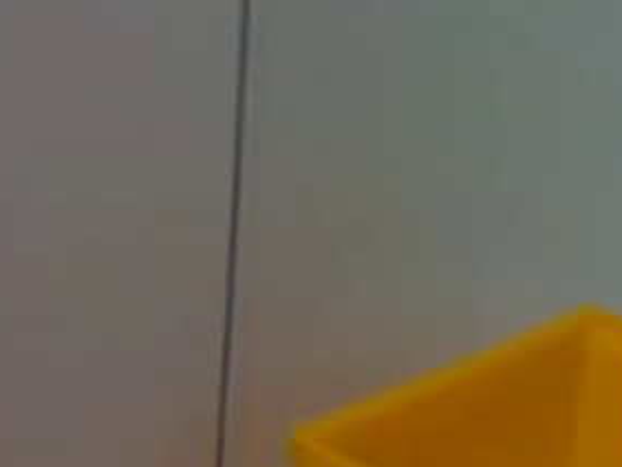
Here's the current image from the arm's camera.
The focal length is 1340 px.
How far from the camera would you say the surface at column 267, row 362 is?
~412 mm.
Tell me how far into the scene the surface at column 550, row 53 sits, measured from the camera.
~469 mm.
Distance of the surface at column 578, row 20 from the lens?
~475 mm.
Is the camera more than 200 mm away from the surface at column 184, row 283? Answer yes or no.
Yes.
